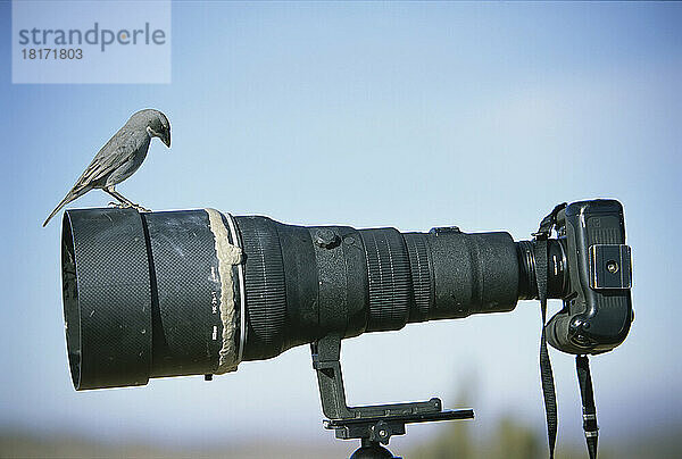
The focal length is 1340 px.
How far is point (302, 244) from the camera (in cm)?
133.7
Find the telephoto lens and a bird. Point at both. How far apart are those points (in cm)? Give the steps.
Telephoto lens: at (259, 286), depth ~ 129.5 cm
Bird: at (121, 158), depth ~ 146.7 cm
Offset across the image ~ 21.1 cm
Depth offset = 146.7 - 129.5 = 17.2 cm
Distance = sqrt(offset across the image**2 + depth offset**2) = sqrt(21.1**2 + 17.2**2) = 27.2 cm
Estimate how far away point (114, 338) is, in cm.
125.0
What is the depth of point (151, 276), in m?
1.260
